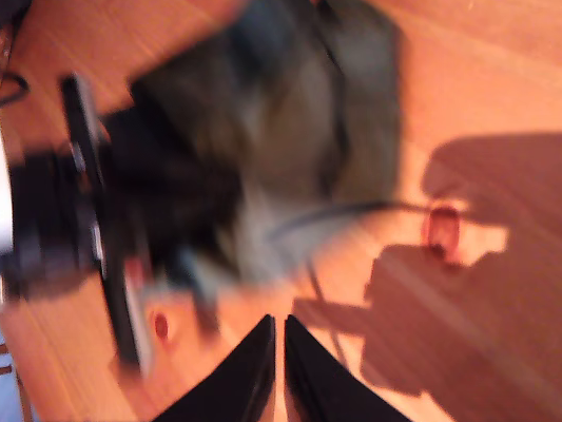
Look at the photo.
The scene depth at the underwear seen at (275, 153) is 11 inches.
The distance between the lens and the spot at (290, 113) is 11 inches.
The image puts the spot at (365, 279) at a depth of 9 inches.
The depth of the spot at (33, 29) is 19 inches.
